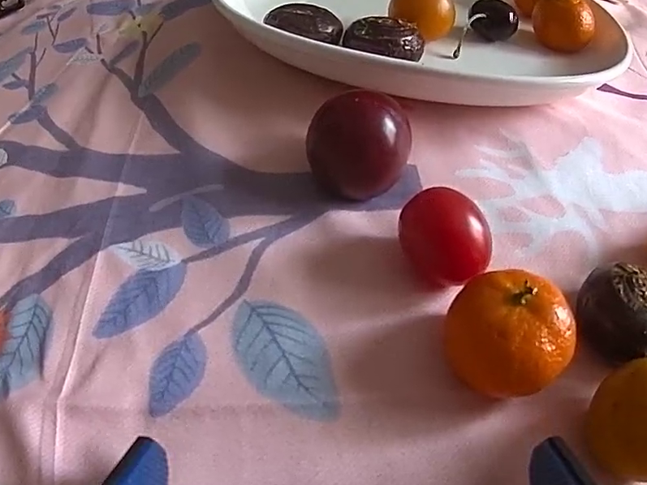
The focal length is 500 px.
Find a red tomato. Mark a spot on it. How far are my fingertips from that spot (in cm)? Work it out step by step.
Where the fingertips would meet: pixel (346, 433), depth ≈ 13.1 cm
Red tomato: pixel (443, 226), depth ≈ 15.0 cm
Ahead = object depth − fingertip depth = 15.0 − 13.1 = 1.9 cm
Right of the fingertips ≈ 3.0 cm
Down from the fingertips ≈ -5.9 cm
Straight-line distance = √(ahead² + right² + down²) = √(1.9² + 3.0² + (-5.9)²) = 6.9 cm
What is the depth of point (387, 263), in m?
0.17
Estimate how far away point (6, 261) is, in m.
0.16
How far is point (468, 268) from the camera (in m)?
0.15
